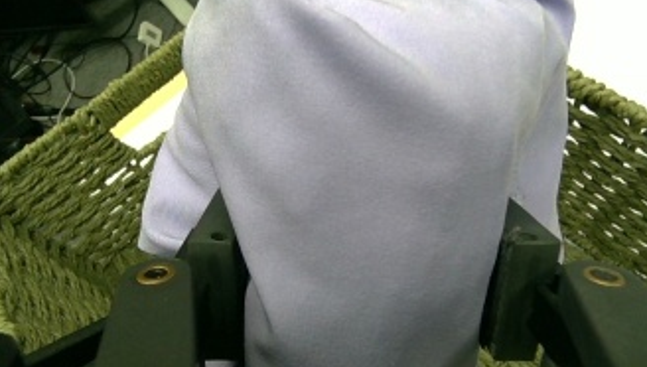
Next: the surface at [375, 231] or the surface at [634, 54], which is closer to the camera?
The surface at [375, 231]
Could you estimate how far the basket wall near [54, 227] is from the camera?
27.5cm
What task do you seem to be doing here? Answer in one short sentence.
I seem to be moving a piece of fabric into or out of a woven basket.
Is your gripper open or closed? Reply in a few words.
Open, with fabric between the jaws.
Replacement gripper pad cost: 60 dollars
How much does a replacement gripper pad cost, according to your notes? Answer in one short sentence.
A replacement gripper pad costs 60 dollars.
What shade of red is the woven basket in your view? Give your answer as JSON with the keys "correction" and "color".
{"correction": "The woven basket is not red.", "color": "olive green"}
